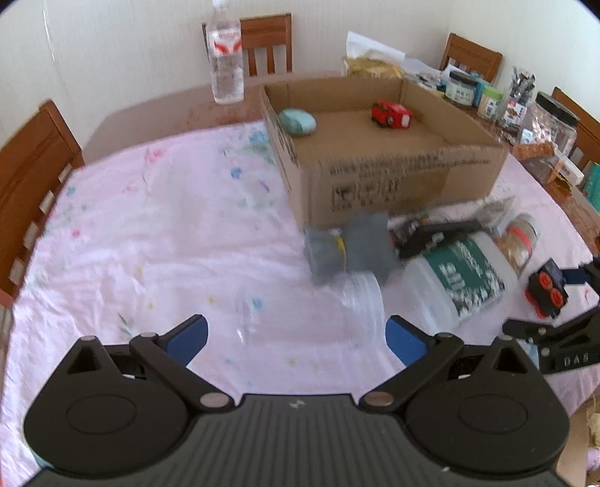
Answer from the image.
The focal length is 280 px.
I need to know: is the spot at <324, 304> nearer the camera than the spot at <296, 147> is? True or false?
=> True
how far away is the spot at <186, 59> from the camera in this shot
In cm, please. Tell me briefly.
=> 95.8 cm or so.
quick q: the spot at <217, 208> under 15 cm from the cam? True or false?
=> False
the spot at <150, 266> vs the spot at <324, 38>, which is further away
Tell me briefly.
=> I'd go with the spot at <324, 38>.
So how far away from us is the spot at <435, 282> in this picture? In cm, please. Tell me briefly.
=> The camera is 17.8 cm from the spot at <435, 282>.
